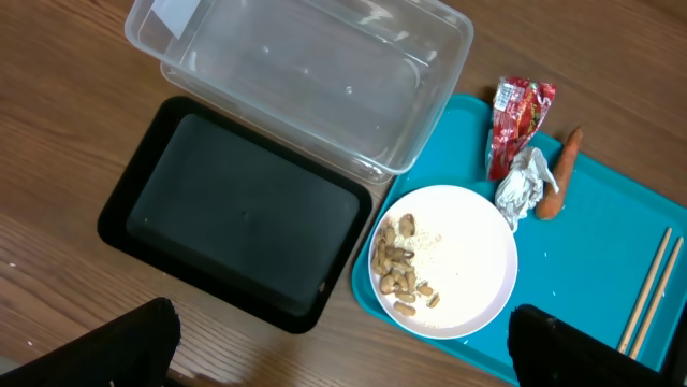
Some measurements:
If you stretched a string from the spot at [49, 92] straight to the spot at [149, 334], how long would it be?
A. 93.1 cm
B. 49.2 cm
B. 49.2 cm
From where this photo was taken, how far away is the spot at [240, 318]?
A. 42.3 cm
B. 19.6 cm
A. 42.3 cm
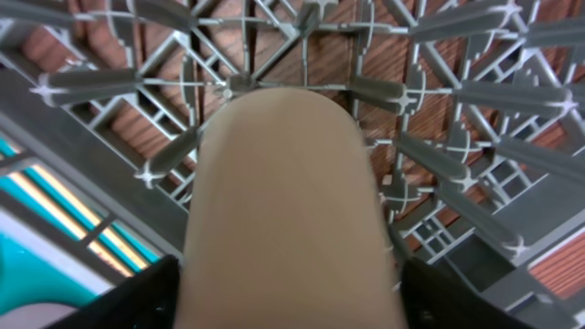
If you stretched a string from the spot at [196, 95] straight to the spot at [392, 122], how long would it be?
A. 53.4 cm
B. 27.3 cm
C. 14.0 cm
C. 14.0 cm
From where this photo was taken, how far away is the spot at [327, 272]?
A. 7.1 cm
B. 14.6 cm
A. 7.1 cm
